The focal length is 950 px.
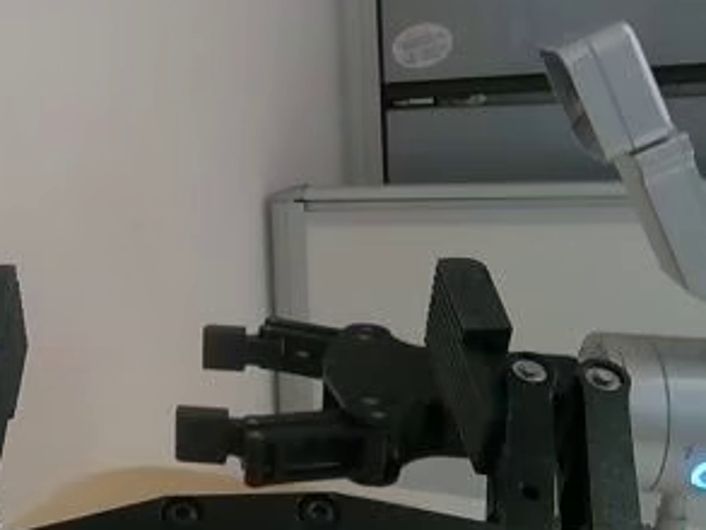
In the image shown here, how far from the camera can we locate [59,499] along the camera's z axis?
59.1 cm

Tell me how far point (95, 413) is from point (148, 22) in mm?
276

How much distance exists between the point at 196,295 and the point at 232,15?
0.793 feet

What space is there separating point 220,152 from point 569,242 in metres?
0.342

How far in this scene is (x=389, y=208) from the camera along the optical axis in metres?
0.964

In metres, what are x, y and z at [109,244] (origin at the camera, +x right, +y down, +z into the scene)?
(-0.166, -0.014, 0.632)

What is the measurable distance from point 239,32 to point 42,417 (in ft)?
1.311

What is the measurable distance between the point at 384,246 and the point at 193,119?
0.953ft

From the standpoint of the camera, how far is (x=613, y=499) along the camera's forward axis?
144 mm

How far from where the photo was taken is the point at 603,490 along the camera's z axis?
14.6cm

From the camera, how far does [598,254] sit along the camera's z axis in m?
0.922

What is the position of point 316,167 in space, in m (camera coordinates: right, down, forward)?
(-0.044, -0.114, 1.104)

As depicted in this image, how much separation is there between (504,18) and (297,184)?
349 millimetres

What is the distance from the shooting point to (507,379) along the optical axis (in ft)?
0.519

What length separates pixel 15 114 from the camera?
50.6cm

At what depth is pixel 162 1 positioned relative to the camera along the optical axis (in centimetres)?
66.6

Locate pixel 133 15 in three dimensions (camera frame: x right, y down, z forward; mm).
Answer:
(-148, -169, 622)

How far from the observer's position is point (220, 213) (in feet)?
2.692
